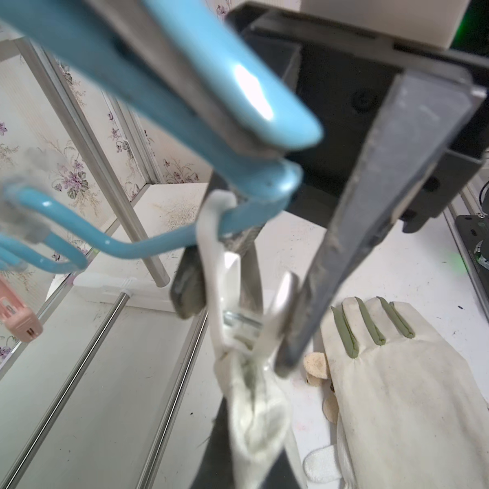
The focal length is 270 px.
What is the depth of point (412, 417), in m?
0.28
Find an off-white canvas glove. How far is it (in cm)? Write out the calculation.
Location: (423, 439)
Opposite edges: (340, 415), (475, 383)
Size in the image = √((475 - 340)² + (415 - 383)²) = 139 px
Real size ≈ 13.6 cm
Distance from the camera = focal length · real size / size in the image = 270 · 13.6 / 139 = 26.4 cm
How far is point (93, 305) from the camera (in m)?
0.51
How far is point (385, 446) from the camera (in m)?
0.27
